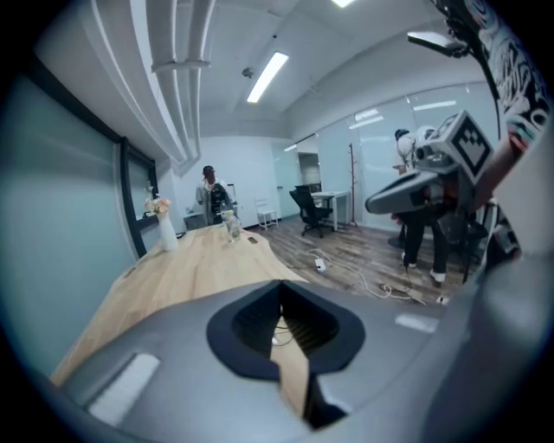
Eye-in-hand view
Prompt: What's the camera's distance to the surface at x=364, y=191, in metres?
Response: About 2.535 metres

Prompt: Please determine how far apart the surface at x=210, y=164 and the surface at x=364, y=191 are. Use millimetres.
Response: About 3761 millimetres

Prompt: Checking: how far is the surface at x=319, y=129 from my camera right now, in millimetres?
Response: About 3093 millimetres

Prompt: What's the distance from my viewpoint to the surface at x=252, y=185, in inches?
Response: About 143.3 inches

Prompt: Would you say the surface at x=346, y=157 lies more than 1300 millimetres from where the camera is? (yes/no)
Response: Yes

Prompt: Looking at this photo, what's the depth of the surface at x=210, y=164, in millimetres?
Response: About 3028 millimetres

